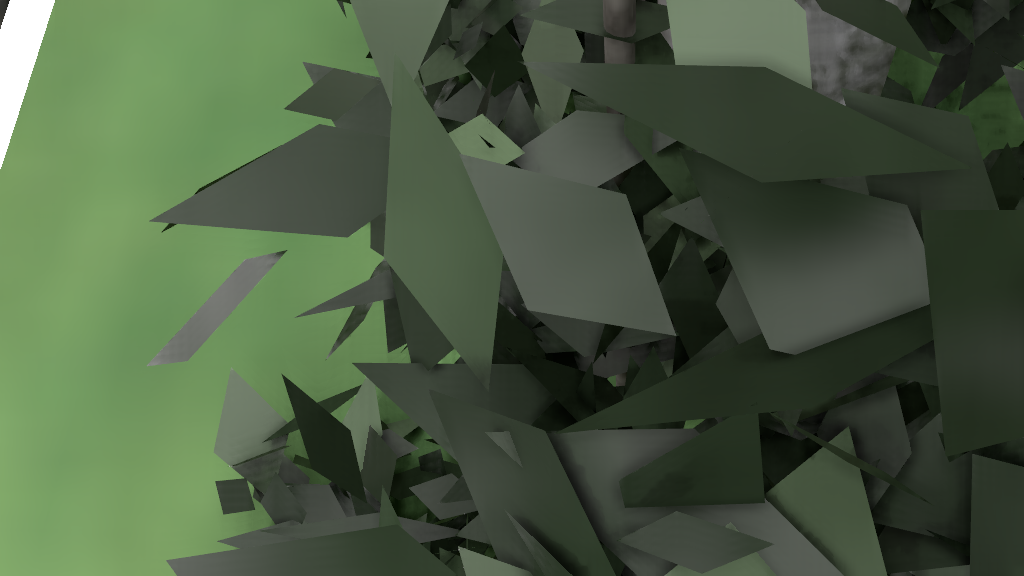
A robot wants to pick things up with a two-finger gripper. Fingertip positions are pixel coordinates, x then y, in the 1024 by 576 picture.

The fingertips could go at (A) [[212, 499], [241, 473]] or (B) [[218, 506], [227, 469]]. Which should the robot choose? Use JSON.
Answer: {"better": "B", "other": "slips"}

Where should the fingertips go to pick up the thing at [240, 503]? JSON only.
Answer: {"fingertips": [[207, 480], [263, 492]]}

